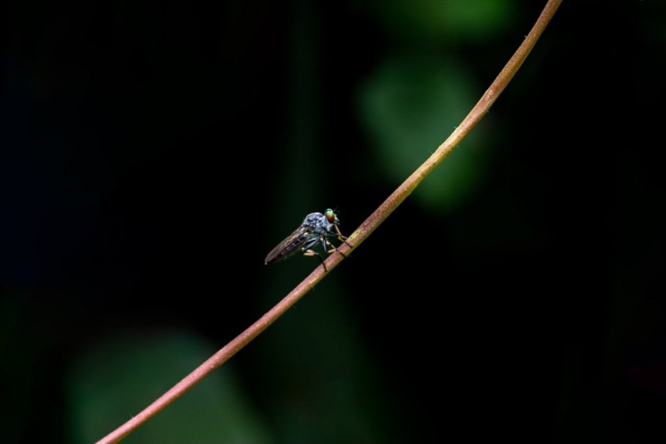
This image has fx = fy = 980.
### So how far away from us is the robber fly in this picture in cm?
About 13.9 centimetres.

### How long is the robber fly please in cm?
It's about 1.2 centimetres long.

